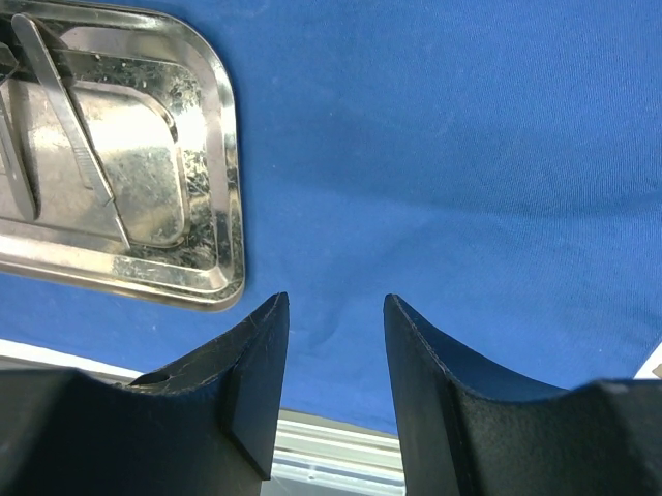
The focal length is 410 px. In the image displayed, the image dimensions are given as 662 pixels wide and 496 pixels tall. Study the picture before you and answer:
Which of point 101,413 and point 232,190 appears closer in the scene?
point 101,413

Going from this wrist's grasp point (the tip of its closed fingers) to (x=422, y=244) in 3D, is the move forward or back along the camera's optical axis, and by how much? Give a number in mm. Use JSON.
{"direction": "forward", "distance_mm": 57}

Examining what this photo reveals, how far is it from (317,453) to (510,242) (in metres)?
0.252

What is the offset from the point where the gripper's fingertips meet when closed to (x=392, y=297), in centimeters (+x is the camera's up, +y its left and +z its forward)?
(0.2, -2.1, -0.1)

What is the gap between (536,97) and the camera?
0.525 ft

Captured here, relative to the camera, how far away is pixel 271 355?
0.109m

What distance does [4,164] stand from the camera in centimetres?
23.2

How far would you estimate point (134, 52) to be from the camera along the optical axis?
180mm

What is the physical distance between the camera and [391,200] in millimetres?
197

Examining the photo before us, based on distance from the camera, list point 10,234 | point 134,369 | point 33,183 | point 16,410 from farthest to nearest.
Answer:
1. point 134,369
2. point 10,234
3. point 33,183
4. point 16,410

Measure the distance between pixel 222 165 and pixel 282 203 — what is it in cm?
3.5

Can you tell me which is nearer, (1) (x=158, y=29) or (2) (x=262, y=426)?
(2) (x=262, y=426)

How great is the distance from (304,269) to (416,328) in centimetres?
13.2

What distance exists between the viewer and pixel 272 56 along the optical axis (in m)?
0.171

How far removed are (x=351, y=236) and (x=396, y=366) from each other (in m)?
0.104

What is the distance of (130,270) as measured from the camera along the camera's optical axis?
25.9 cm

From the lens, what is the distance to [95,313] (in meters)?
0.292

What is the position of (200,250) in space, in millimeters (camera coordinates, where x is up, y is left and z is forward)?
(2, 82, 240)

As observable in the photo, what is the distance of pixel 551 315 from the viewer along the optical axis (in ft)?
0.710

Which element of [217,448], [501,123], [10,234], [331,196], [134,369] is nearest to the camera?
[217,448]

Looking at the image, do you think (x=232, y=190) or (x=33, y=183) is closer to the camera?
(x=232, y=190)

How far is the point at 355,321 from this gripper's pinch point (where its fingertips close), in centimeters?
10.0

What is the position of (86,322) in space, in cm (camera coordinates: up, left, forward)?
(-5.1, 18.8, 30.0)

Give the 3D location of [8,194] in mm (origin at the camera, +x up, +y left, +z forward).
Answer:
(36, 200, 244)

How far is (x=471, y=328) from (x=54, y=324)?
1.000 feet

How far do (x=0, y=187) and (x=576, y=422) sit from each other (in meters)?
0.310

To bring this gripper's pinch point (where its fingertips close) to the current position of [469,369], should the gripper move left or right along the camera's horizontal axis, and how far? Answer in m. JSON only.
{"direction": "right", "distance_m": 0.027}
